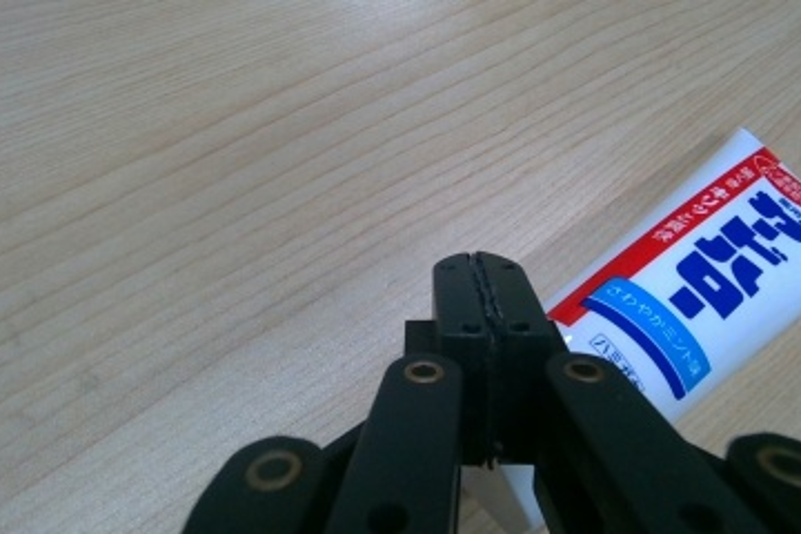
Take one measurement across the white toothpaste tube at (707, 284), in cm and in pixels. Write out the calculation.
Real span ≈ 4.5 cm
Edges: (648, 218), (762, 345)
Apparent span = √((762 − 648)² + (345 − 218)²) = 171 px
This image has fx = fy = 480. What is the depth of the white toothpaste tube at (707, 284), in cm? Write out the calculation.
Depth = focal length × real span / apparent span = 480 × 4.5 / 171 = 12.6 cm
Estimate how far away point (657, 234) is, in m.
0.135
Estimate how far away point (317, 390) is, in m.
0.132
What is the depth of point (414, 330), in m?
0.091
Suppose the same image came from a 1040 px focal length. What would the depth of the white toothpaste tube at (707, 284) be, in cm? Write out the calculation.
Depth = focal length × real span / apparent span = 1040 × 4.5 / 171 = 27.4 cm
